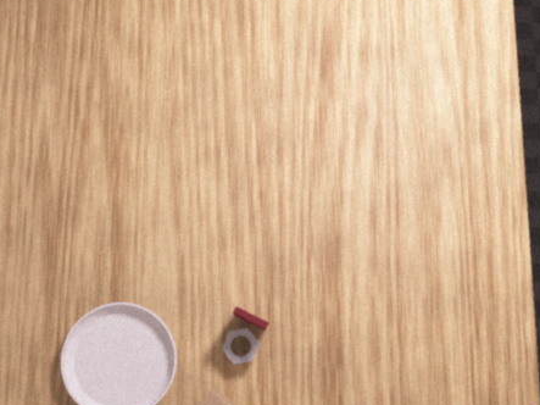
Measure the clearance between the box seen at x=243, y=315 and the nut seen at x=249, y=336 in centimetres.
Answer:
0.6 centimetres.
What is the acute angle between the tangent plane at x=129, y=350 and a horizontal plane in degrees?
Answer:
0°.
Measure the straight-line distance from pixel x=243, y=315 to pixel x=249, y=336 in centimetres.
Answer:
4.7 centimetres.
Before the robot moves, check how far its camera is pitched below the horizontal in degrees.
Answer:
78°.
